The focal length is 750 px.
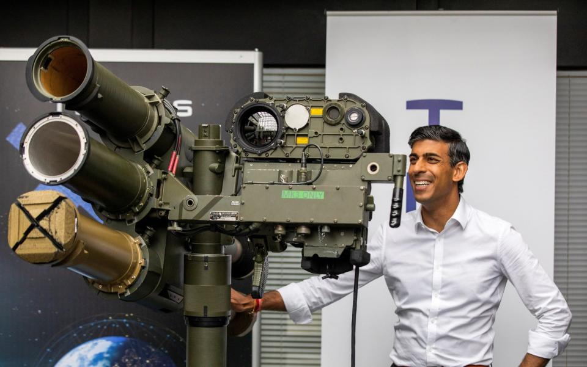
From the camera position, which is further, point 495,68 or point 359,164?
point 495,68

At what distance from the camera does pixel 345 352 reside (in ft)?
12.2

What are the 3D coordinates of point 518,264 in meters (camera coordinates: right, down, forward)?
(0.90, 0.33, 2.98)

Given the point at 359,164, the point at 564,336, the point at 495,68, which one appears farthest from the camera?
the point at 495,68

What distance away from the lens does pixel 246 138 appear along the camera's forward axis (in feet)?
7.98

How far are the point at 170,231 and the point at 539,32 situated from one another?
2.22m

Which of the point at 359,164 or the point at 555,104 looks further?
the point at 555,104

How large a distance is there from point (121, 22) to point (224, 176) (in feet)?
7.04

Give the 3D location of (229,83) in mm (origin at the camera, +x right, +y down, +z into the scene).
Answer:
(-327, -510, 3818)

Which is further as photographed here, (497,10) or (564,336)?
(497,10)

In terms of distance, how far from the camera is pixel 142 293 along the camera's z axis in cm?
246

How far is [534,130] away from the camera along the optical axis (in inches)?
146

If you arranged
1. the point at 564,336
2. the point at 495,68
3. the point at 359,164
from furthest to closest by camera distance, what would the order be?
the point at 495,68
the point at 564,336
the point at 359,164

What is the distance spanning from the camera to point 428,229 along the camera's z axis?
3115 millimetres

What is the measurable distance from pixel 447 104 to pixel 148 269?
1.93m

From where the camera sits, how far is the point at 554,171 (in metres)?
3.69

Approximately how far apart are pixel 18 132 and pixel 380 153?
2291 millimetres

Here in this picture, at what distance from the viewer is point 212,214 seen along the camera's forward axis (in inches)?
93.3

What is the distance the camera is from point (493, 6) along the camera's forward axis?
4.28 metres

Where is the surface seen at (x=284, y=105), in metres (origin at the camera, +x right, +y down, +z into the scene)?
(-0.03, -0.25, 2.38)

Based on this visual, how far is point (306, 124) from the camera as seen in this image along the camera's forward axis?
93.5 inches

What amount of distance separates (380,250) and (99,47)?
218cm

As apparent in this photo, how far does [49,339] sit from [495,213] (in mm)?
2363
